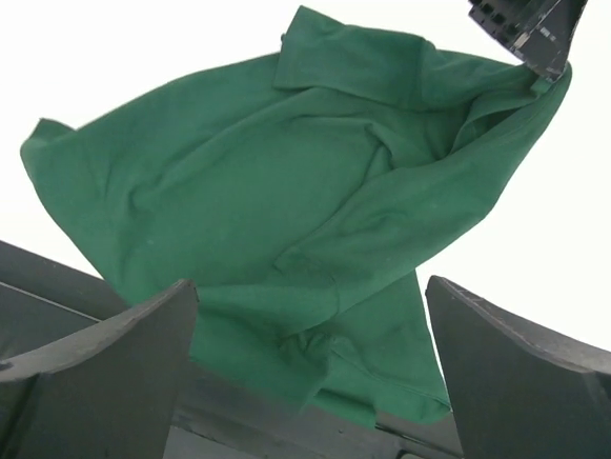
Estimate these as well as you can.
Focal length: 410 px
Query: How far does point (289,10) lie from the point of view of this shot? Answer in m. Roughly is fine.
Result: 0.52 meters.
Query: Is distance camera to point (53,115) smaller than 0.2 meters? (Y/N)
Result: N.
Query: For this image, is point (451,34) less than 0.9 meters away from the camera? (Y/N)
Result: Y.
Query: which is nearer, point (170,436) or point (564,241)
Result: Point (170,436).
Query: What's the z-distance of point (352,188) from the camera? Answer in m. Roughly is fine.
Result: 0.45 meters.
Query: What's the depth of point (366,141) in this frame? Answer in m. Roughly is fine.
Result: 0.47 meters.
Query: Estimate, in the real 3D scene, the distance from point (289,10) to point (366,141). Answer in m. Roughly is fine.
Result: 0.20 meters.
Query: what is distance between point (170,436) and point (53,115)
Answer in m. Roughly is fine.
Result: 0.36 meters.
